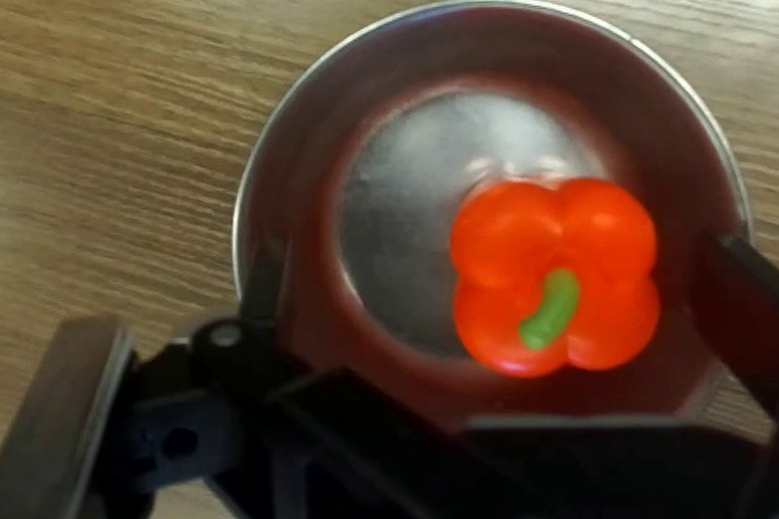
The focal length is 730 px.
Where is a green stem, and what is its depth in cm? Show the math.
Pixel: (543, 326)
Endpoints: (531, 347), (572, 273)
Apparent size = sqrt((572 - 531)**2 + (347 - 273)**2) = 85 px
Real size ~ 2.0 cm
Depth = focal length * real size / apparent size = 730 * 2.0 / 85 = 17.2 cm
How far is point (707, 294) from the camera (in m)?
0.15
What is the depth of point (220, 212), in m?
0.23
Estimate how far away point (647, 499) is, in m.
0.08
